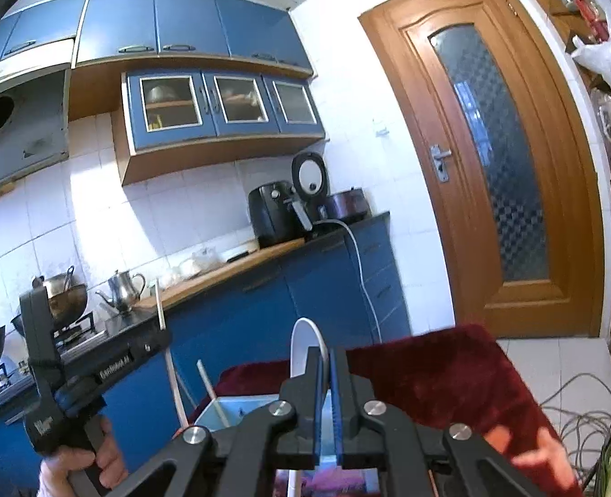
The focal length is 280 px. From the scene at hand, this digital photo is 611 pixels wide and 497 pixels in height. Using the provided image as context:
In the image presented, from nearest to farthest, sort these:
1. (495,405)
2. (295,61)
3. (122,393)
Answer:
(495,405), (122,393), (295,61)

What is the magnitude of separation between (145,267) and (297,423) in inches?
47.85

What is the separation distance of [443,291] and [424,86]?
1.072 metres

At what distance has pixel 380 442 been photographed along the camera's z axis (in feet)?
0.202

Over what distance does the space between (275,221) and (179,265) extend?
449 mm

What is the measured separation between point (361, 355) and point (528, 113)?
1221 mm

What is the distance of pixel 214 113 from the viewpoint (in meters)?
1.056

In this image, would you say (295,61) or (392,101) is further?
(295,61)

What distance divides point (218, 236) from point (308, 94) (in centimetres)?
99.8

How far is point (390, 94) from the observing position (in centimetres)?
123.4

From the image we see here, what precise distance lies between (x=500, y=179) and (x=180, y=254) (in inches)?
58.76

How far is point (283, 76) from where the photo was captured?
1.379 m

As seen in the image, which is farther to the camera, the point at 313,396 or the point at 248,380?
the point at 248,380

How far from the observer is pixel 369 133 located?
4.567ft

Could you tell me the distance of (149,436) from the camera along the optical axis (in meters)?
0.529

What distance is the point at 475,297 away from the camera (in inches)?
47.21

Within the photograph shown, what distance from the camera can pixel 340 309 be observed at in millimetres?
1121

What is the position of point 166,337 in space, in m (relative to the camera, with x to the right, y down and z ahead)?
(-0.141, 0.084, 0.242)

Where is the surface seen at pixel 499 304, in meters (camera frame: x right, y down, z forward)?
(0.957, 0.250, 1.102)

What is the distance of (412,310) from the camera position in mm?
1510

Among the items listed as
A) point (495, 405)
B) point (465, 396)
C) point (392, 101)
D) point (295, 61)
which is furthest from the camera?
point (295, 61)

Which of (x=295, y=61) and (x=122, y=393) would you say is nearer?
(x=122, y=393)

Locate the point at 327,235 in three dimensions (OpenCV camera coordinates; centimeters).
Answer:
(8.7, -5.1, 109.5)
